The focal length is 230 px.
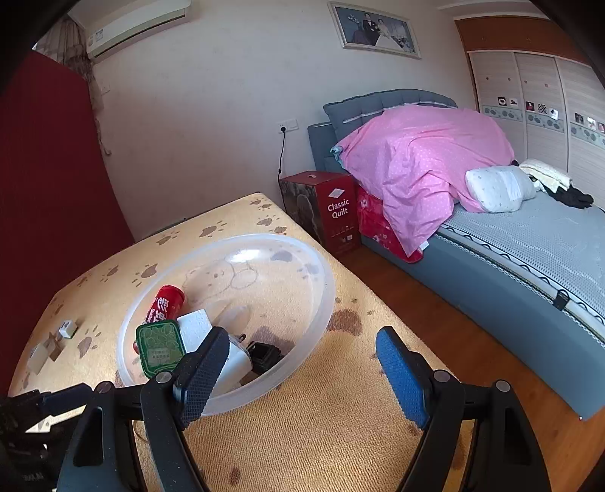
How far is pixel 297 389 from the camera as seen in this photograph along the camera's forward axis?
0.484ft

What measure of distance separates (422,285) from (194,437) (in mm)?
1246

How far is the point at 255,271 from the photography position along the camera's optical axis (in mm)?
279

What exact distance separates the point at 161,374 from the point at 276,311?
0.148 metres

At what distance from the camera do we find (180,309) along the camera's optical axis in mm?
240

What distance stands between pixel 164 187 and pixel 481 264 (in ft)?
6.277

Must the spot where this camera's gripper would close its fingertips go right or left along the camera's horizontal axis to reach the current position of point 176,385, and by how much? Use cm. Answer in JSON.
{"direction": "left", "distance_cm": 4.7}

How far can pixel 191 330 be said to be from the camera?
18.0 cm

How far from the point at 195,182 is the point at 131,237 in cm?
62.8

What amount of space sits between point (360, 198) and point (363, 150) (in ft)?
1.004

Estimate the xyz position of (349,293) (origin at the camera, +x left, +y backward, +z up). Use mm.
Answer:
(-43, -217, -25)

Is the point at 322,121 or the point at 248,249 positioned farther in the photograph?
the point at 322,121

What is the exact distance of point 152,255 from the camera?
40.0 centimetres

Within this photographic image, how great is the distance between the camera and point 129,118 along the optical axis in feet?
3.425

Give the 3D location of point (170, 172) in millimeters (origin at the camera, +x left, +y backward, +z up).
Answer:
(947, -1361, 671)

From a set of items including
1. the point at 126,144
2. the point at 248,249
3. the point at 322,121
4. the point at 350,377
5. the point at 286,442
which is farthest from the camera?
the point at 322,121

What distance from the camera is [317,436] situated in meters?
0.117

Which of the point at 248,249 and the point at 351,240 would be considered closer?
the point at 248,249

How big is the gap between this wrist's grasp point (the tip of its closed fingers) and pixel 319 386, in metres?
0.050

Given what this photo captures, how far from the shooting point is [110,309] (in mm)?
275

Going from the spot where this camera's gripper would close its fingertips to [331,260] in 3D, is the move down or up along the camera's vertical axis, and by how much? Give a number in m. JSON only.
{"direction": "up", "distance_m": 0.044}

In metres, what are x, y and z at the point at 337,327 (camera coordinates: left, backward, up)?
(-0.027, -0.187, -0.050)

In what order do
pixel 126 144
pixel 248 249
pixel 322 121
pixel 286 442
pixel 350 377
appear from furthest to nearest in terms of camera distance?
1. pixel 322 121
2. pixel 126 144
3. pixel 248 249
4. pixel 350 377
5. pixel 286 442

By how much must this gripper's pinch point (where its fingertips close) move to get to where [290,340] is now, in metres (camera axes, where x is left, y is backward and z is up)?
(0.012, -0.056, -0.024)

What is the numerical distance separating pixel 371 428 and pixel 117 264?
22.61 inches

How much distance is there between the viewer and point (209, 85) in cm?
117.9

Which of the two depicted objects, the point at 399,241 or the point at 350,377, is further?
the point at 399,241
